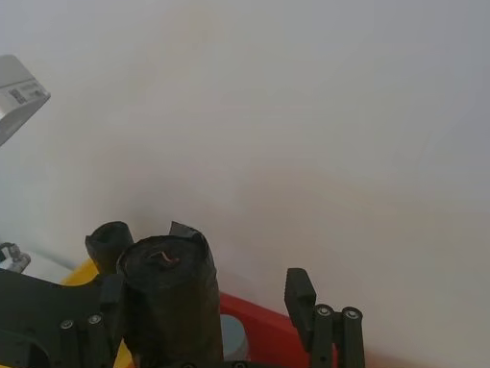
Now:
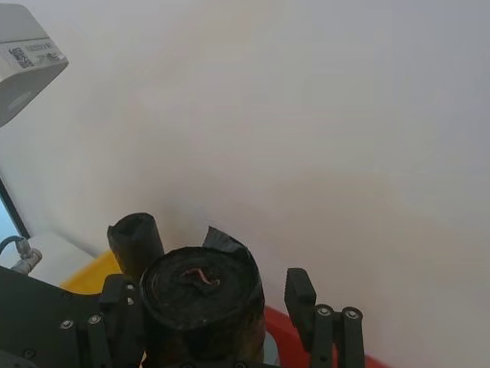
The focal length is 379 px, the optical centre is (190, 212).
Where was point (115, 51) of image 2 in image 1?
[81, 76]
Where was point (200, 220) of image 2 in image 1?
[165, 221]
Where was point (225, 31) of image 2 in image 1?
[176, 57]
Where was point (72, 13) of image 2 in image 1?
[39, 44]
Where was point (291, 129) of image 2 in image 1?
[238, 136]
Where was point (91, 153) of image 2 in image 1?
[64, 170]
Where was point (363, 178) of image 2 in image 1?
[299, 173]
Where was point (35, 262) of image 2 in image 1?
[25, 265]
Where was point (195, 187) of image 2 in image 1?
[162, 194]
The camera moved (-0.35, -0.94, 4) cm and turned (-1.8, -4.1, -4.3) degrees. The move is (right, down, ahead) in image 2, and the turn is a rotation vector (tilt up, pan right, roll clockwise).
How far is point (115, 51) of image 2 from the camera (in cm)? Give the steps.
In image 1: (81, 76)
Lens distortion: small
Corrected for the turn = (81, 76) rotated by (1.8, 4.1, 4.3) degrees = (119, 58)
Shift in y = 58 - 51 = 7 px, too small to triangulate
Depth by eye ≈ 33.8 cm
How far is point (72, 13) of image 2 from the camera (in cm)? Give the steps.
In image 1: (39, 44)
Lens distortion: small
Corrected for the turn = (39, 44) rotated by (1.8, 4.1, 4.3) degrees = (81, 24)
Shift in y = 24 - 13 = 11 px
Pixels from centre = 24 - 212 = -188 px
Depth = (focal length × move down - pixels from centre × move ahead) / shift = (379 × (-0.94) - (-188) × 4) / 11 = (-356.26 - (-752)) / 11 = 395.74 / 11 = 36.0 cm
